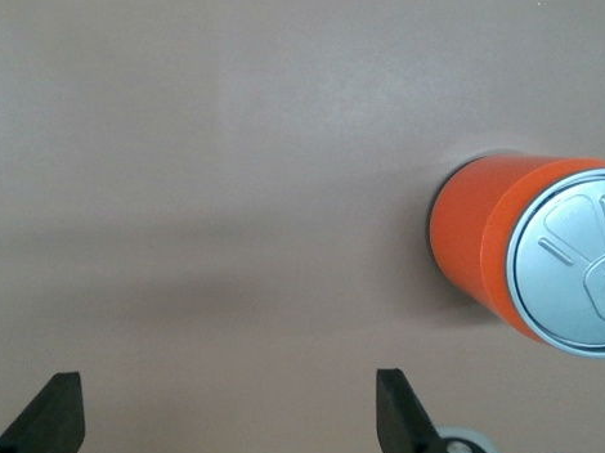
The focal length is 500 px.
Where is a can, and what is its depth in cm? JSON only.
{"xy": [559, 242], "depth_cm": 41.7}
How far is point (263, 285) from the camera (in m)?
0.645
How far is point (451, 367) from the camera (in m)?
0.645
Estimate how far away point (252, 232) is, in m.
0.638
